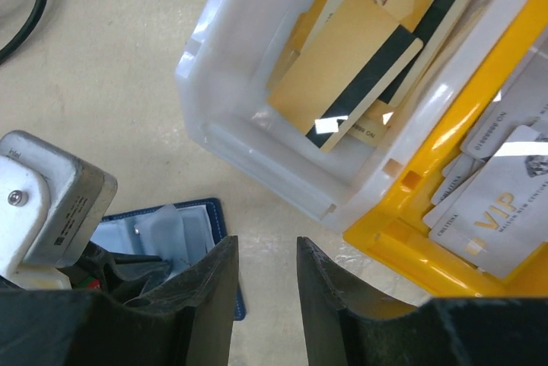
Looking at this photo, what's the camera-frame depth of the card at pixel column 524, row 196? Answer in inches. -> 7.5 in
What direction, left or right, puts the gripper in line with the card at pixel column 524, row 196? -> right
